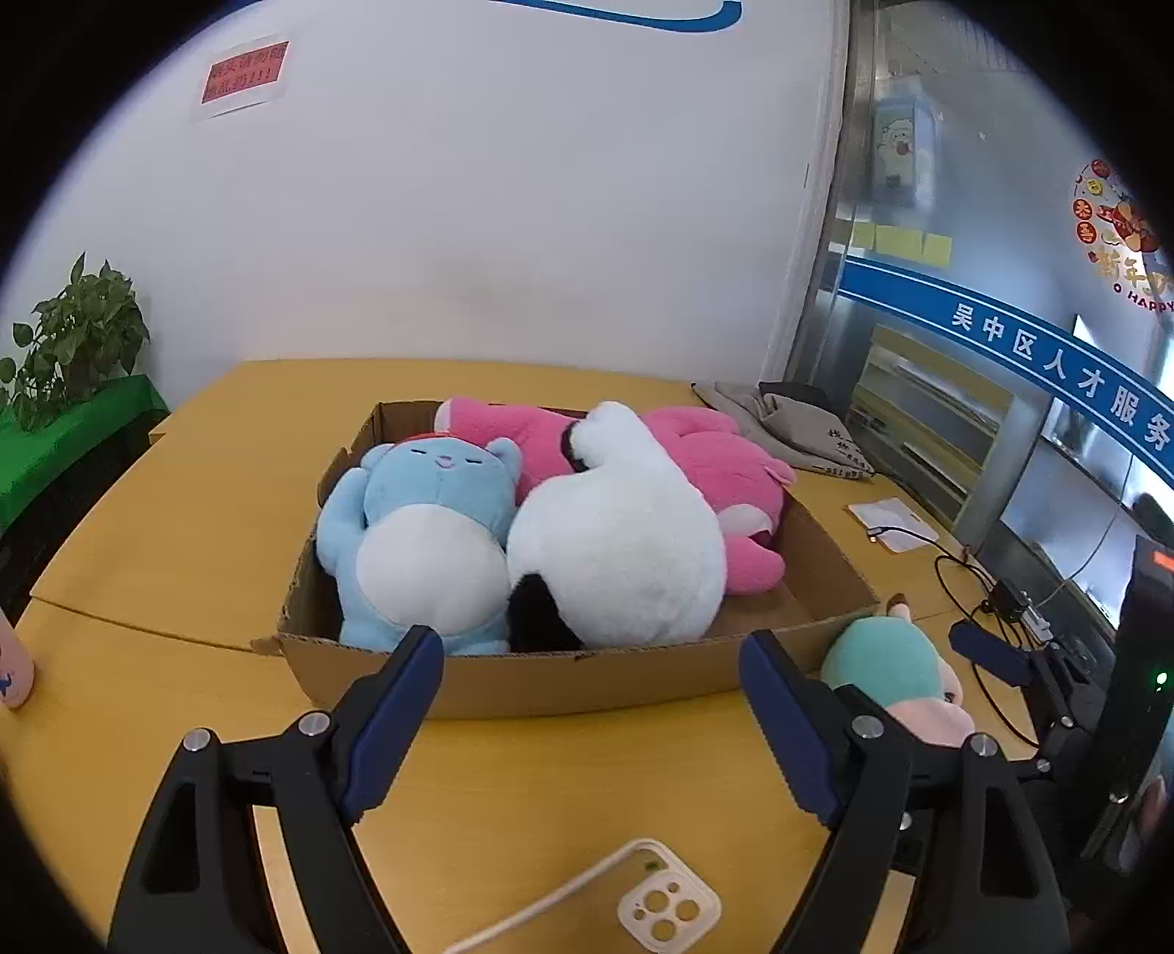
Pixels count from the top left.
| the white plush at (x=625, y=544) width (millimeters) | 135 |
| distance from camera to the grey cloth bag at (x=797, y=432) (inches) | 30.4 |
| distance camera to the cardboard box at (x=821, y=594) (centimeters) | 39.5 |
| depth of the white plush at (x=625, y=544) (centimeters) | 24.3 |
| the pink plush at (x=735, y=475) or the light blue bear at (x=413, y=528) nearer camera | light blue bear |
